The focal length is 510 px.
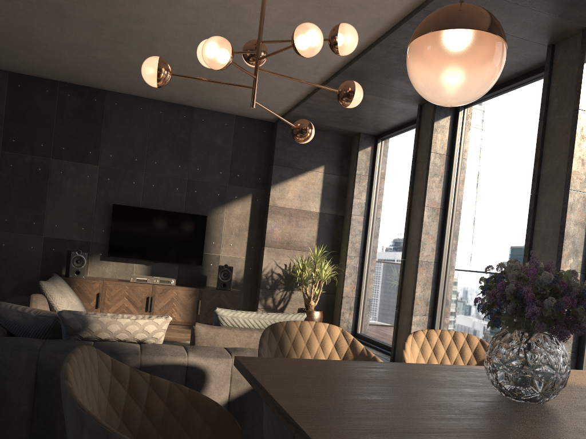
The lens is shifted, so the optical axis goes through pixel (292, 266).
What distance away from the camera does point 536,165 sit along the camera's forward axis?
406 centimetres

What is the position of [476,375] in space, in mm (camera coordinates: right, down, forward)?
(599, 359, 1645)

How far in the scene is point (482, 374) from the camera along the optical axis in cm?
167

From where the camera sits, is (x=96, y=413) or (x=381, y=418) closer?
(x=381, y=418)

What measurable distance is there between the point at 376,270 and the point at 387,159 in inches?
61.9

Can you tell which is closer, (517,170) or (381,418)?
(381,418)

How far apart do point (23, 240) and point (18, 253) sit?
17cm

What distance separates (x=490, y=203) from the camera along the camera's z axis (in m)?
4.99

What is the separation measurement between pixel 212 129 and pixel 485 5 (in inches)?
174

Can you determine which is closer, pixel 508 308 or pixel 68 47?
pixel 508 308

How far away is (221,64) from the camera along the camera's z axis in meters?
2.99

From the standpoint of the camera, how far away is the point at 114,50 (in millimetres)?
5291

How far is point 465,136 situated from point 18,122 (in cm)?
547

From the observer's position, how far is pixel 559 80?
3960mm

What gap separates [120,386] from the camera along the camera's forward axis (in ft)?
4.26

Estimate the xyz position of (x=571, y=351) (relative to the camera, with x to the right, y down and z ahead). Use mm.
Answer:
(2104, 646, 3812)

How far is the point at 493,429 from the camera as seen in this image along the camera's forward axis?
1076 millimetres

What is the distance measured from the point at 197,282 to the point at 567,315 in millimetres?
6274

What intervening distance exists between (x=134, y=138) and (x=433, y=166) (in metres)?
3.98

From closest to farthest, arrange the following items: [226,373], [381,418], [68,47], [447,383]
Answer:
[381,418]
[447,383]
[226,373]
[68,47]

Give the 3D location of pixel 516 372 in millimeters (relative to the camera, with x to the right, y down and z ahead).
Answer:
(578, 278, 1308)

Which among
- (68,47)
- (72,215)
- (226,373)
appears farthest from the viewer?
(72,215)

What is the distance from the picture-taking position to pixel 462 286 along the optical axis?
5.27m
